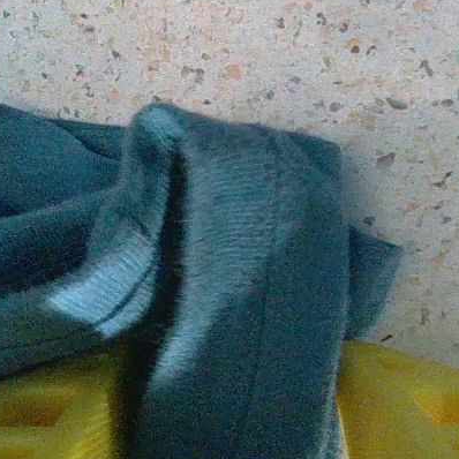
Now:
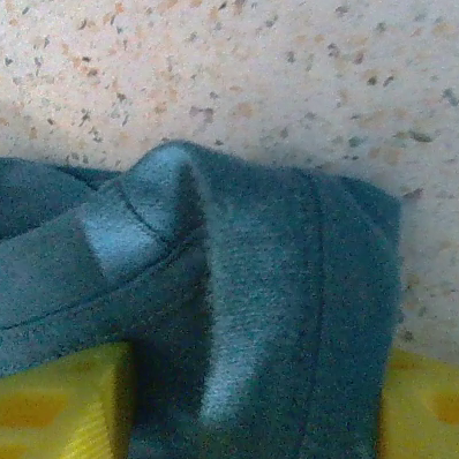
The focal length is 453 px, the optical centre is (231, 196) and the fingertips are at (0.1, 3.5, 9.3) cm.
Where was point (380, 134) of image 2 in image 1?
[359, 100]
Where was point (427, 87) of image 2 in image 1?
[405, 57]
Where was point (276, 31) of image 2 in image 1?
out of view
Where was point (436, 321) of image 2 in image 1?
[401, 279]
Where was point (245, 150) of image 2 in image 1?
[231, 110]
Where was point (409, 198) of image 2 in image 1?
[383, 162]
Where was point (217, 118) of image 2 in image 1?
[207, 78]
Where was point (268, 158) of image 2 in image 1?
[253, 119]
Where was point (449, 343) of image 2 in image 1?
[412, 300]
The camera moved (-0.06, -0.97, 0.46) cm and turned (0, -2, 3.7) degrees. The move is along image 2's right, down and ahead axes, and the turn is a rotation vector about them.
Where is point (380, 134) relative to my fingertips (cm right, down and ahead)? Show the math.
In image 1: (359, 100)
Lens distortion: small
Without the rotation = (359, 100) rotated by (0, 2, -3.7) degrees = (370, 90)
Shift in y = 90 - 134 = -44 px
Pixels from centre = 90 - 196 = -106 px
Depth = (focal length × move down - pixels from centre × move ahead) / shift = (453 × (-0.97) - (-106) × 0.46) / (-44) = (-439.41 - (-48.76)) / (-44) = -390.65 / (-44) = 8.9 cm
Right of the camera = (x - centre x) × depth / focal length = (380 - 231) × 8.9 / 453 = 2.9 cm
Down from the camera = (y - centre y) × depth / focal length = (134 - 196) × 8.9 / 453 = -1.2 cm
Offset = (right, down, depth) - fingertips = (2.9, -1.2, 8.9) - (0.1, 3.5, 9.3) = (2.8, -4.7, -0.4) cm
Between the fingers? no
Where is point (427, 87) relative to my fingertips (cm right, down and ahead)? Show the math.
In image 1: (405, 57)
Lens distortion: small
Without the rotation = (405, 57) rotated by (0, 2, -3.7) degrees = (414, 43)
Shift in y = 43 - 87 = -44 px
Pixels from centre = 43 - 196 = -153 px
Depth = (focal length × move down - pixels from centre × move ahead) / shift = (453 × (-0.97) - (-153) × 0.46) / (-44) = (-439.41 - (-70.38)) / (-44) = -369.03 / (-44) = 8.4 cm
Right of the camera = (x - centre x) × depth / focal length = (427 - 231) × 8.4 / 453 = 3.6 cm
Down from the camera = (y - centre y) × depth / focal length = (87 - 196) × 8.4 / 453 = -2.0 cm
Offset = (right, down, depth) - fingertips = (3.6, -2.0, 8.4) - (0.1, 3.5, 9.3) = (3.5, -5.5, -0.9) cm
Between the fingers? no
